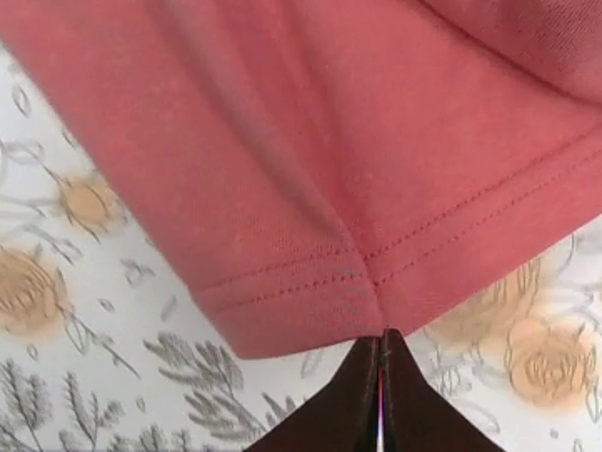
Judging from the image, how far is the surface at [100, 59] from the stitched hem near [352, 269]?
85mm.
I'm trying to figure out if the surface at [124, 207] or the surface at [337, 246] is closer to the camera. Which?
The surface at [337, 246].
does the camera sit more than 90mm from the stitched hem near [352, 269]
Yep.
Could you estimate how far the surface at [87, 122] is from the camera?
185mm.
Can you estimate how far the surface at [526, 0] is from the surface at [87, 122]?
119mm.
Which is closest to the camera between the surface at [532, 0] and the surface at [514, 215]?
The surface at [532, 0].
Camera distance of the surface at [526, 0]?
163mm.
